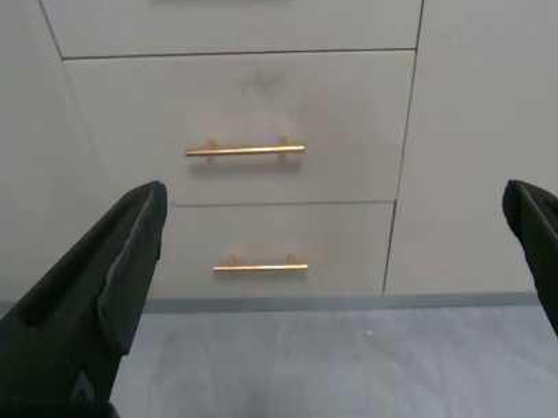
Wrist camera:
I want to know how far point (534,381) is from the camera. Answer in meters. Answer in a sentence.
From the lens, point (534,381) is about 0.668 m away.
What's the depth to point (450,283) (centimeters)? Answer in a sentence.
Point (450,283) appears at a camera distance of 77.5 cm.
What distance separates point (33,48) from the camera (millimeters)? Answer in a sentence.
The distance from the camera to point (33,48) is 513 mm.
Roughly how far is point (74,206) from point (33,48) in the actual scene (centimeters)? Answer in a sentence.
The 3D distance between point (74,206) and point (33,48) comes to 24.8 cm.
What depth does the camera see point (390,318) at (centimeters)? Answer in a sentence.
The range from the camera to point (390,318) is 77.7 cm.
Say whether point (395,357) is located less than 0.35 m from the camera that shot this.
no
